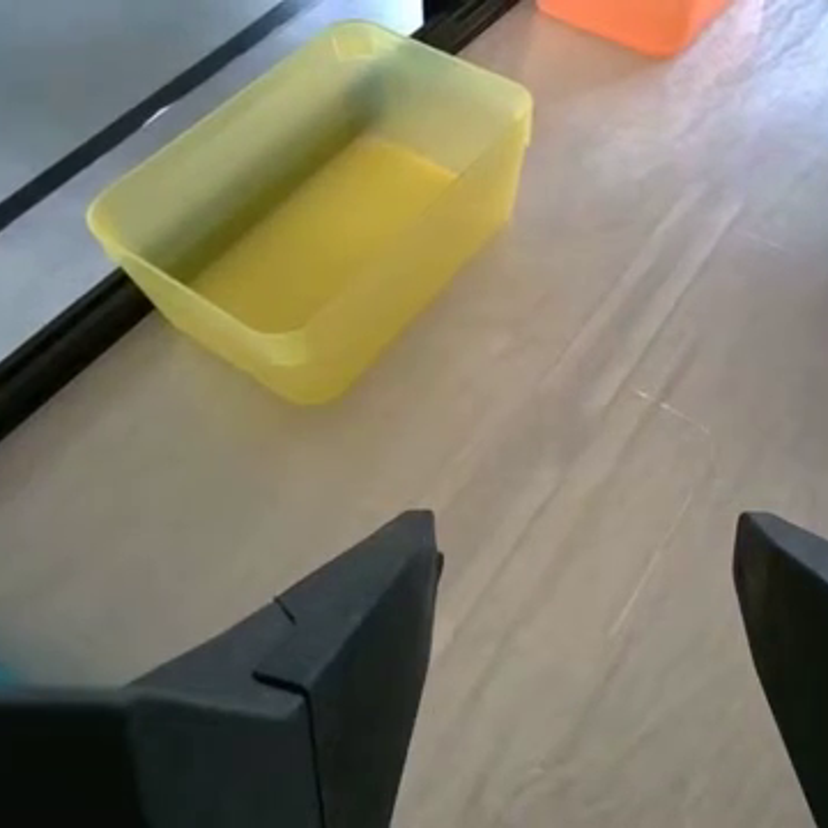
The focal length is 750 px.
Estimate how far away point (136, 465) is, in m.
0.33
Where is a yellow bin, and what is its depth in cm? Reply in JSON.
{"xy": [318, 205], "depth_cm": 41.0}
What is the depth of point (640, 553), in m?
0.31
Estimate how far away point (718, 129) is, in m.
0.45
